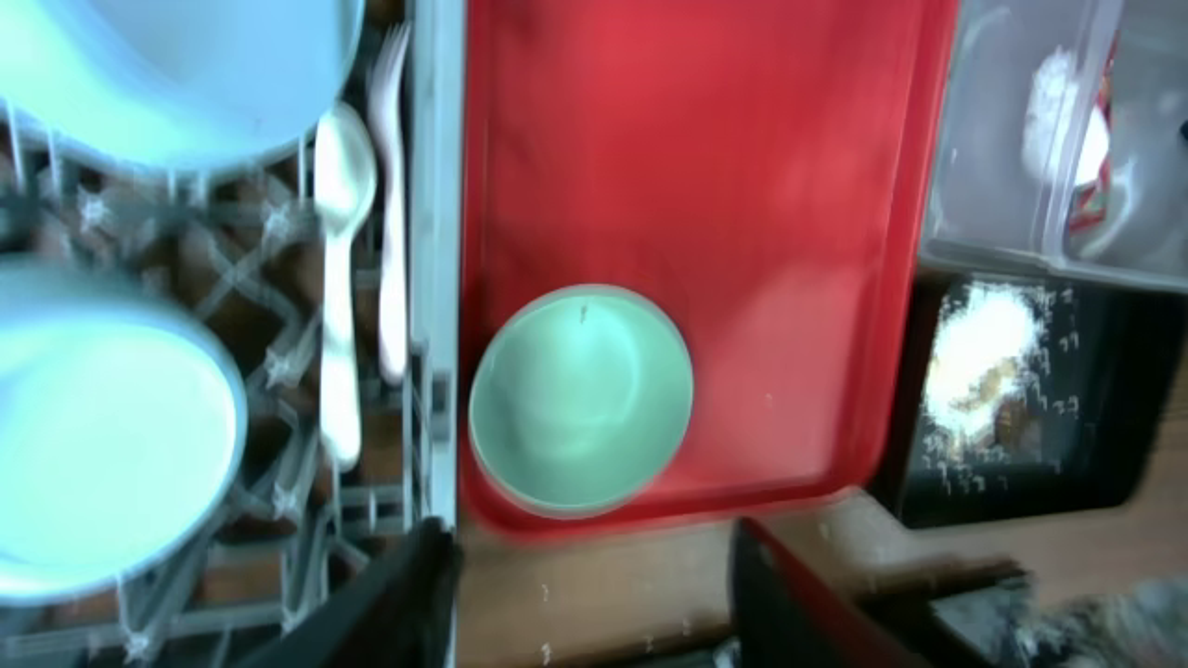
Determine whether the pale green bowl or the white spoon located at (344, 156) is closer to the camera.
Answer: The white spoon
How wide does the pale green bowl measure? Measure in mm.
Answer: 129 millimeters
Give an estimate of the distance between the white spoon located at (344, 156) and the pale green bowl located at (583, 379). Measure in mm.
Answer: 171 millimeters
